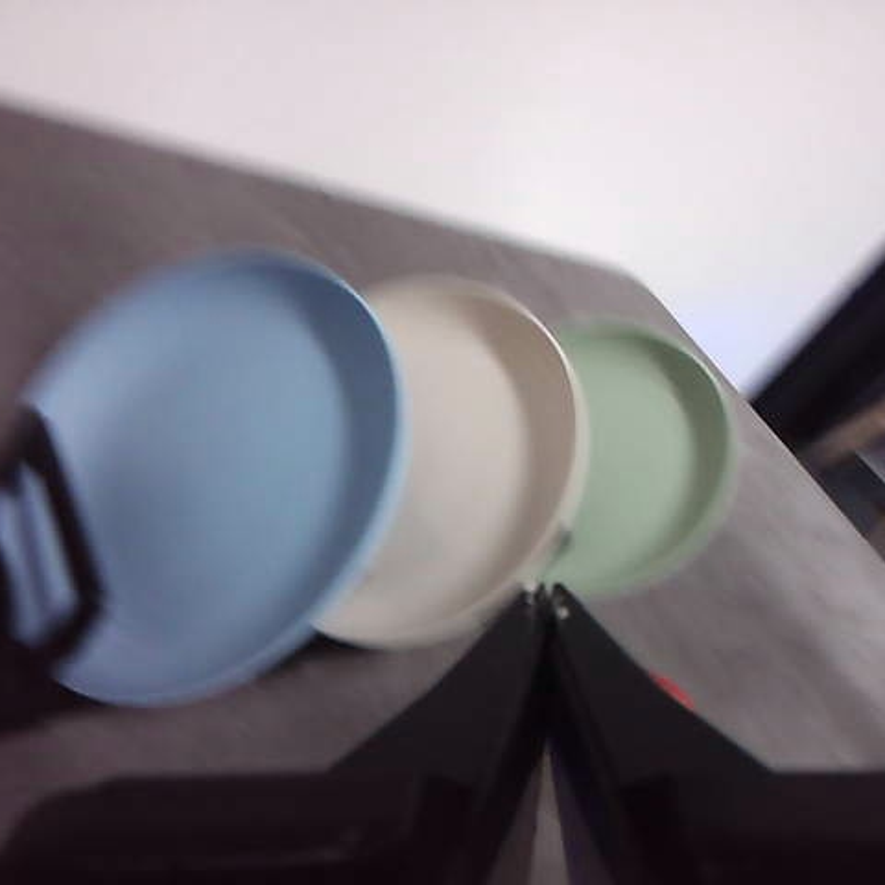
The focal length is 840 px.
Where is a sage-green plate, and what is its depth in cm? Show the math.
Position in the image: (660, 423)
Edges: (637, 585), (649, 331)
Apparent size = √((649 − 637)² + (585 − 331)²) = 254 px
Actual size ≈ 17.9 cm
Distance from the camera = focal length × actual size ÷ apparent size = 840 × 17.9 ÷ 254 = 59.2 cm
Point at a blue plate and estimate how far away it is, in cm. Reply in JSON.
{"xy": [222, 406], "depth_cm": 38.3}
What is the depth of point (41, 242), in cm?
55.1
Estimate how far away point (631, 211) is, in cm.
113.8
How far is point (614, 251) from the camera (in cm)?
119.1
